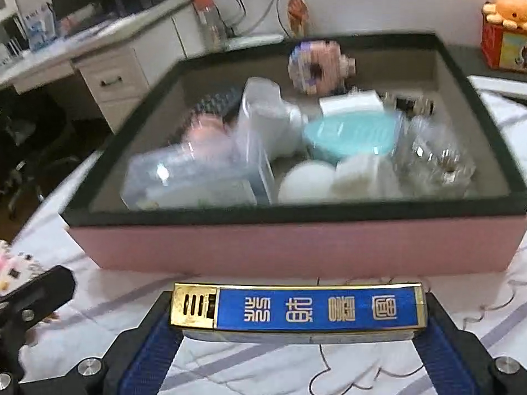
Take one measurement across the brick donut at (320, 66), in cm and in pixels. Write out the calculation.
Real span ≈ 6.6 cm
Opposite edges: (287, 68), (355, 68)
Span in pixels = 355 - 287 = 68 px
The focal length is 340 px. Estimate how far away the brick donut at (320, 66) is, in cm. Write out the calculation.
Depth = focal length · real span / span in pixels = 340 · 6.6 / 68 = 33.0 cm
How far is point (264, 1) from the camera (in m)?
1.214
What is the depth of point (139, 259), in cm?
20.9
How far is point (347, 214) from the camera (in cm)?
15.6
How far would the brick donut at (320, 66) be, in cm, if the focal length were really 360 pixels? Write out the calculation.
Depth = focal length · real span / span in pixels = 360 · 6.6 / 68 = 34.9 cm
